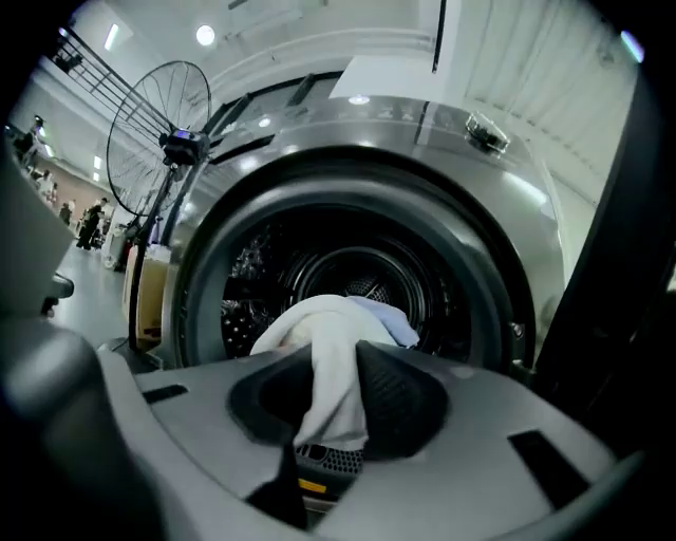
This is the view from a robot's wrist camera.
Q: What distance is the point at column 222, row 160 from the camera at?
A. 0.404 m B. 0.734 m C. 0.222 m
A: C
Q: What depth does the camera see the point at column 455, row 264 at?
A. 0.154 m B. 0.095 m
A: A
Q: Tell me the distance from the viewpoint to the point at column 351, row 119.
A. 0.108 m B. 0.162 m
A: B
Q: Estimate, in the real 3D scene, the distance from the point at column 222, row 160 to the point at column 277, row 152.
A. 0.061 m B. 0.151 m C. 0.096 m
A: B
